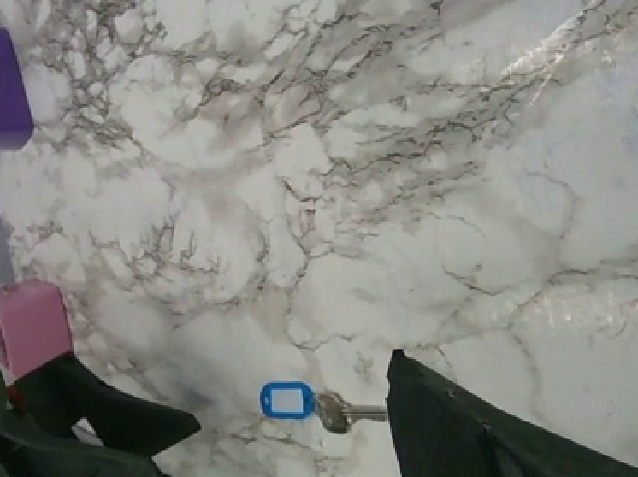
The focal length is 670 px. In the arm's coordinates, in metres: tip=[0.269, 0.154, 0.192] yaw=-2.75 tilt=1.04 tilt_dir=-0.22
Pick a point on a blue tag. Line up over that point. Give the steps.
Blue tag: at (283, 400)
Spot straight below the gripper: (597, 233)
Error right in the picture ≈ -0.169 m
Error up in the picture ≈ -0.147 m
Picture right, in the arm's axes = (cos(yaw), sin(yaw)) = (cos(-2.75), sin(-2.75)) = (-0.924, -0.382)
Picture up, in the arm's axes = (-sin(yaw), cos(yaw)) = (0.382, -0.924)
Move = error right × picture right + error up × picture up = -0.169 × (-0.924, -0.382) + (-0.147) × (0.382, -0.924) = (0.100, 0.200) m
Target = tip + move = (0.269, 0.154) + (0.100, 0.200) = (0.369, 0.354) m
Distance to move = √(0.100² + 0.200²) = 0.224 m
Already lined up (within 0.02 m)? 0.224 ≥ 0.02, so no
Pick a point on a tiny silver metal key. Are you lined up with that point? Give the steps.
Tiny silver metal key: at (337, 412)
Spot straight below the gripper: (597, 233)
Error right in the picture ≈ -0.124 m
Error up in the picture ≈ -0.135 m
Picture right, in the arm's axes = (cos(yaw), sin(yaw)) = (cos(-2.75), sin(-2.75)) = (-0.924, -0.382)
Picture up, in the arm's axes = (-sin(yaw), cos(yaw)) = (0.382, -0.924)
Move = error right × picture right + error up × picture up = -0.124 × (-0.924, -0.382) + (-0.135) × (0.382, -0.924) = (0.063, 0.172) m
Target = tip + move = (0.269, 0.154) + (0.063, 0.172) = (0.332, 0.326) m
Distance to move = √(0.063² + 0.172²) = 0.183 m
Lined up (within 0.02 m)? 0.183 ≥ 0.02, so no
